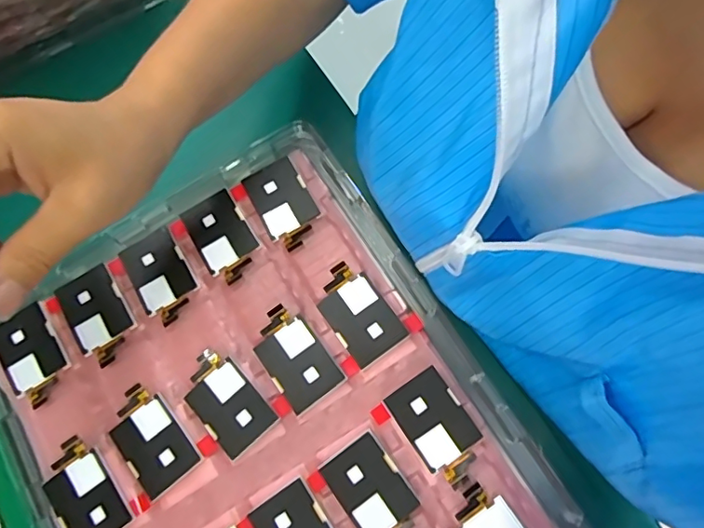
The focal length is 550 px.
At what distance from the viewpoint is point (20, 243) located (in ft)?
0.716

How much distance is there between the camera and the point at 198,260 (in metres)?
0.338

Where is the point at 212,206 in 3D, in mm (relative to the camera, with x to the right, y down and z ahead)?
(-88, -36, 342)

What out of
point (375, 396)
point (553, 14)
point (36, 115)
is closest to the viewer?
point (553, 14)

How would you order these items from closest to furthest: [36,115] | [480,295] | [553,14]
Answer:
1. [553,14]
2. [36,115]
3. [480,295]

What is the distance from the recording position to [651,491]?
229mm

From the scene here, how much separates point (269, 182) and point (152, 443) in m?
0.167

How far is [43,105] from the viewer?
218 millimetres

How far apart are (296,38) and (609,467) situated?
29.8 centimetres

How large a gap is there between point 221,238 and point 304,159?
0.075 metres

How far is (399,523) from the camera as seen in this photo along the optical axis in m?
0.287

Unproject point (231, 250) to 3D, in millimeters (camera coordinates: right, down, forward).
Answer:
(-74, -8, 332)

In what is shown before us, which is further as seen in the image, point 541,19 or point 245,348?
point 245,348

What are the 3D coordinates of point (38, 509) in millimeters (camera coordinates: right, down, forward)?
(-178, 139, 308)

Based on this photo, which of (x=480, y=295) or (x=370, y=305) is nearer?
(x=480, y=295)

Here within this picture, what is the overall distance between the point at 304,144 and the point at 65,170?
17.5 cm

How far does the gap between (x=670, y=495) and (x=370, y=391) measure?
0.149 meters

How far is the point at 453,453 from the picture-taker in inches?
11.50

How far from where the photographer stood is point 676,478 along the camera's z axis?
0.714 ft

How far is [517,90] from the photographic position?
175mm

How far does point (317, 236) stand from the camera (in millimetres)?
336

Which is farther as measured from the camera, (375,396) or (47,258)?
(375,396)

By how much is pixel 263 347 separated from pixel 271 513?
88mm
